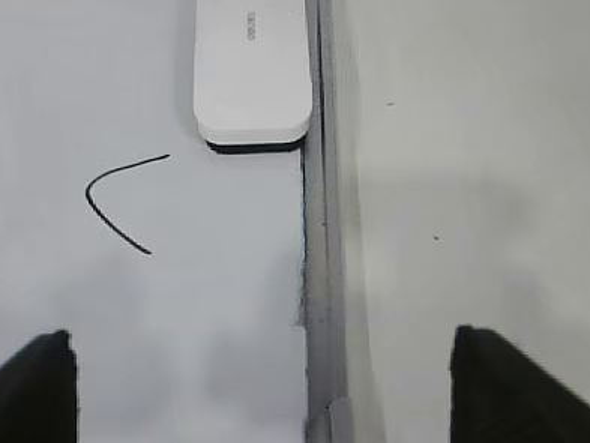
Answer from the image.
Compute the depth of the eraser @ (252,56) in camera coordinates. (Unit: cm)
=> About 39.1 cm
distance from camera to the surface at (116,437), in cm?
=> About 30.1 cm
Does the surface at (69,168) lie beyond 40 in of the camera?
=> No
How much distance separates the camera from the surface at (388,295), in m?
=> About 0.352 m
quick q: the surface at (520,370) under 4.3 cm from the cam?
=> No
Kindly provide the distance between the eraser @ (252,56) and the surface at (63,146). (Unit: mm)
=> About 112 mm
